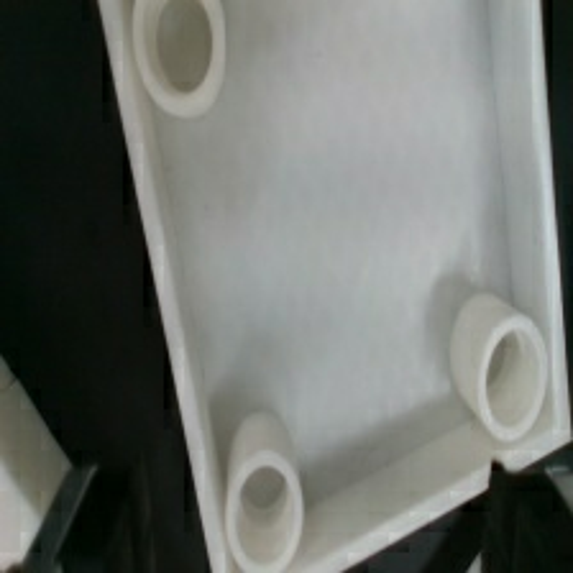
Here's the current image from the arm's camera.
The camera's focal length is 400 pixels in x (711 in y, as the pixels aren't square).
Question: Is the surface at [515, 167] nearer than 3.8 inches to the camera or not? True or false?
Answer: false

Question: Camera-to-surface at [124, 510] range?
Answer: 3 inches

Question: Give me the range from the camera to the surface at [26, 466].
Answer: 6 inches

Question: For the log: distance between the surface at [26, 466] and the surface at [295, 274]?
Answer: 5 inches

Question: What's the depth to the surface at [305, 400]?
Answer: 8 inches

